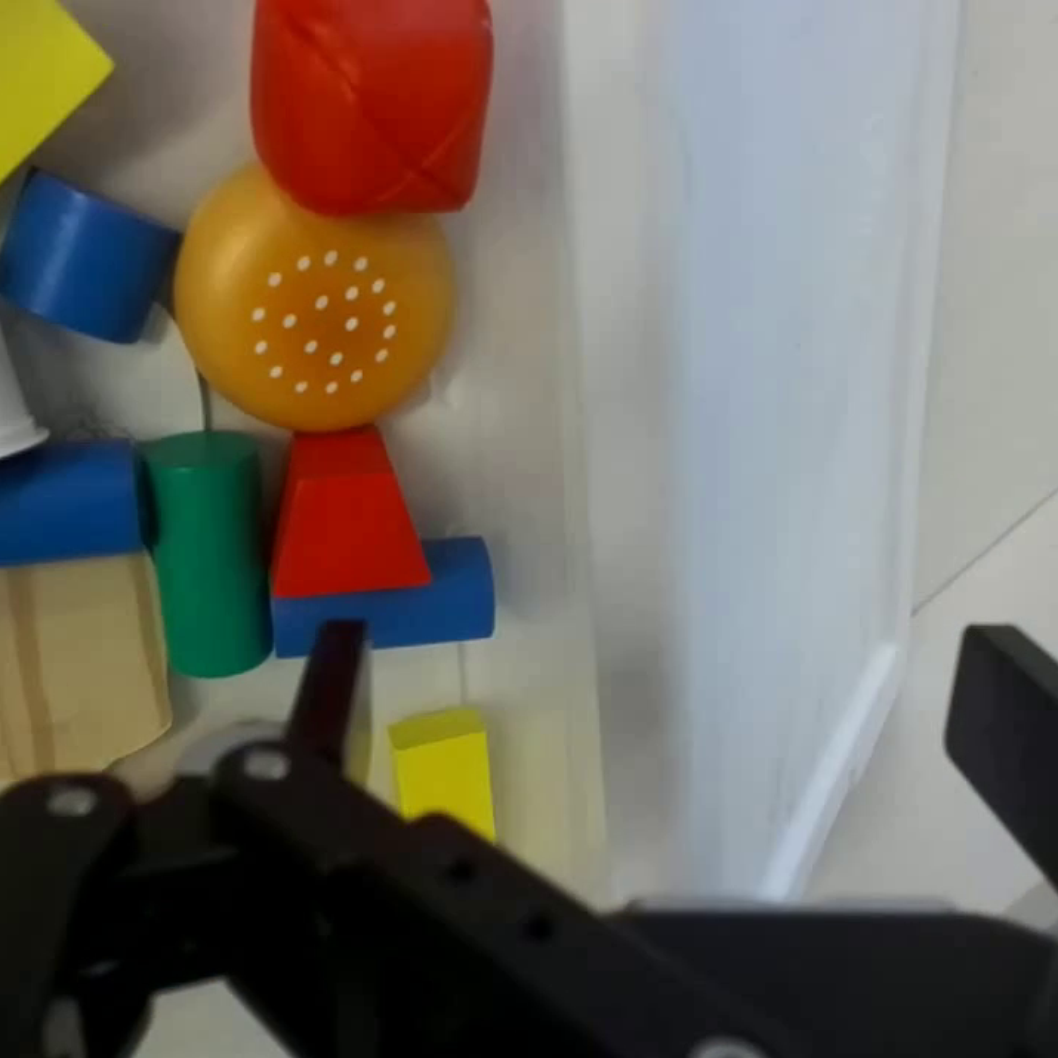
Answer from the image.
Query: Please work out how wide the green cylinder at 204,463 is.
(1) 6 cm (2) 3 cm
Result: 2
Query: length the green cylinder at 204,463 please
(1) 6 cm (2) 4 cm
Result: 1
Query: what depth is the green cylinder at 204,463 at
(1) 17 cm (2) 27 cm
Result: 2
